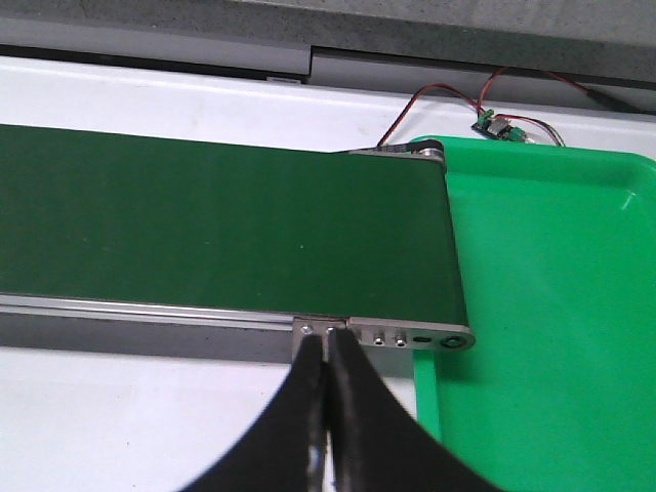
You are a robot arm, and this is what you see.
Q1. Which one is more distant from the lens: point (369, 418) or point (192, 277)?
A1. Out of point (369, 418) and point (192, 277), the one further from the camera is point (192, 277).

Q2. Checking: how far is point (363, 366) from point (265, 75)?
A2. The actual distance between point (363, 366) and point (265, 75) is close to 20.5 in.

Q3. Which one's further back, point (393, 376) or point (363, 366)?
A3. Of point (393, 376) and point (363, 366), the more remote from the camera is point (393, 376).

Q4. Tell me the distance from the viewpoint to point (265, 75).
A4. From the lens, point (265, 75) is about 22.3 in away.

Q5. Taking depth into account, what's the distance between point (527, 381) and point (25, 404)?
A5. The Euclidean distance from point (527, 381) to point (25, 404) measures 13.3 in.

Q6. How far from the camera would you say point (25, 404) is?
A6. From where the picture was taken, point (25, 404) is about 12.9 in away.

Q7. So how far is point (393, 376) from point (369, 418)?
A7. distance from point (393, 376) to point (369, 418) is roughly 11.7 in

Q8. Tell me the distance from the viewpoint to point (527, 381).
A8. Point (527, 381) has a depth from the camera of 14.2 in.

